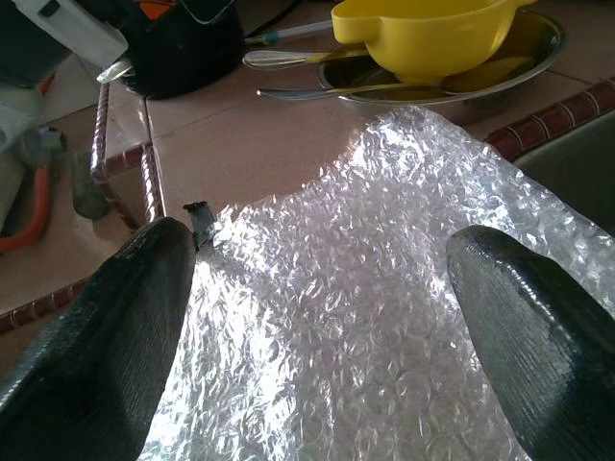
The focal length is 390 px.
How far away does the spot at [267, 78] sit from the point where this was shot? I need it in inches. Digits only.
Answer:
15.2
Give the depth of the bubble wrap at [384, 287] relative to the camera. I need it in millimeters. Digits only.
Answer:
138
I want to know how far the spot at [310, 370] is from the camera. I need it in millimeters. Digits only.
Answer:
126
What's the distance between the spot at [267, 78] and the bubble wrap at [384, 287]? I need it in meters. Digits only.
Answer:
0.307
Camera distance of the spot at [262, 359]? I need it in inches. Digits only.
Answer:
5.4
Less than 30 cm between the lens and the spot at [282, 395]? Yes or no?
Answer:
yes
